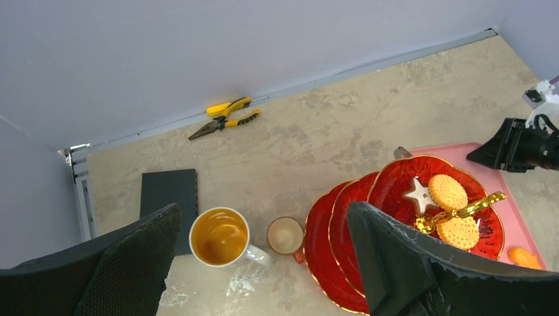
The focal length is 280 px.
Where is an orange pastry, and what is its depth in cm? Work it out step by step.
Location: (525, 259)
Endpoints: (508, 253), (538, 263)
Size in the image = sqrt((538 - 508)^2 + (263 - 253)^2) = 32 px
Physical size: about 5.9 cm
Depth = focal length * physical size / size in the image = 280 * 5.9 / 32 = 51.6 cm
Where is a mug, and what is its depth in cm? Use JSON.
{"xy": [220, 230], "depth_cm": 48.2}
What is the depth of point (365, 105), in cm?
66.9
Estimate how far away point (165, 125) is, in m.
0.614
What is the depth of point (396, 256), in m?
0.099
